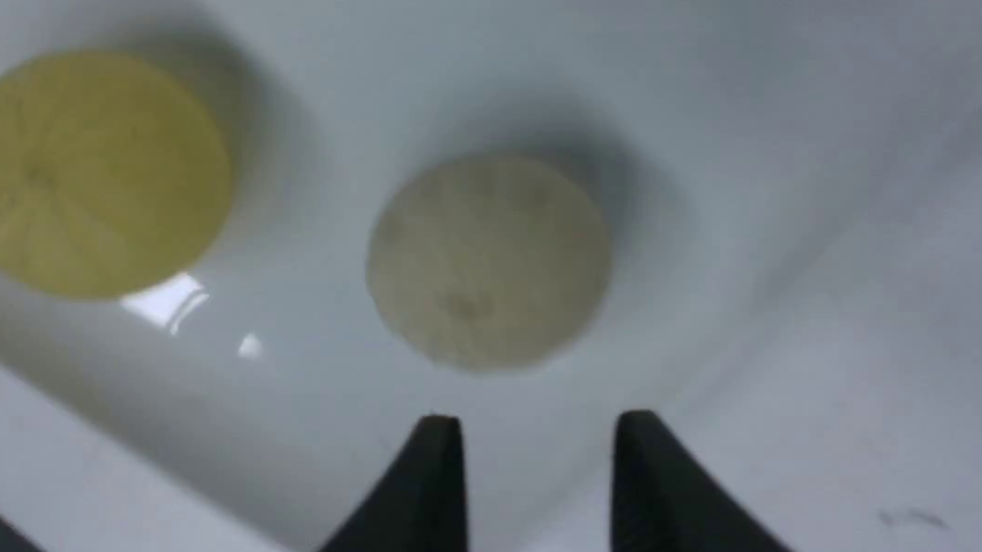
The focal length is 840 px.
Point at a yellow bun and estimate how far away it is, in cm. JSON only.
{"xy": [91, 169], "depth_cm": 18.9}
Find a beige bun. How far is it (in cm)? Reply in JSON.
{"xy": [489, 259], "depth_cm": 18.6}
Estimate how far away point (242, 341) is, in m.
0.23
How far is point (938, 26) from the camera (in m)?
0.20
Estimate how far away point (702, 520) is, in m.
0.09
